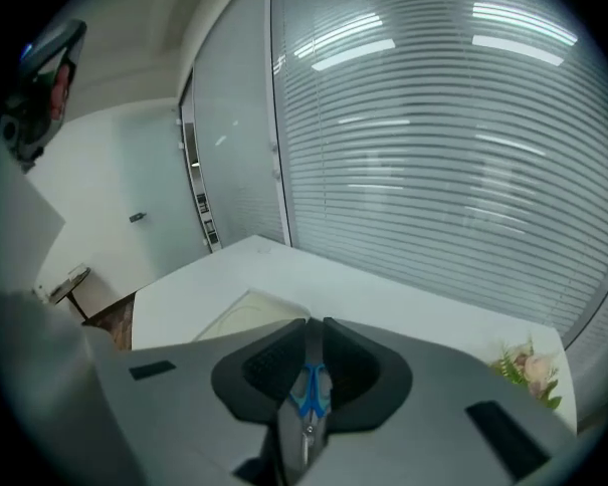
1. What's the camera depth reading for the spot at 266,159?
547 mm
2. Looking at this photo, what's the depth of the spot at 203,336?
188 mm
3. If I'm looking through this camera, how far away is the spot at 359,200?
383 mm
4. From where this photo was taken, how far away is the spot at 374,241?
392 mm
